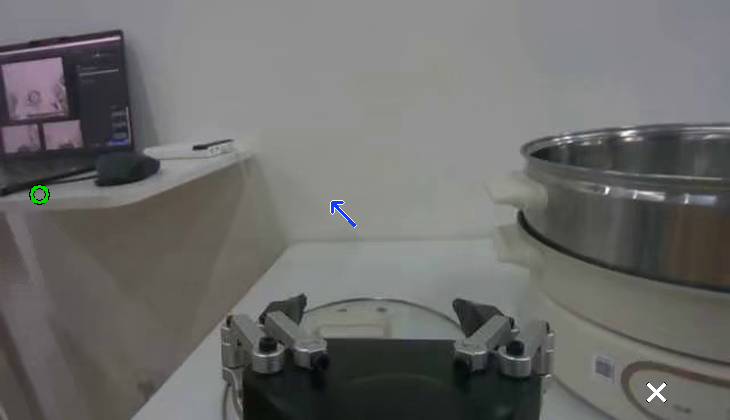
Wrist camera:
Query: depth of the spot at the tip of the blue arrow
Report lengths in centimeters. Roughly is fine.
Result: The camera is 78 centimeters from the spot at the tip of the blue arrow.
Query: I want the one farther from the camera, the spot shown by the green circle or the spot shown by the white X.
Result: Looks like the spot shown by the green circle.
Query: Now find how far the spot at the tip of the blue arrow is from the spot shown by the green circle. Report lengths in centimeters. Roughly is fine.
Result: The distance is about 46 centimeters.
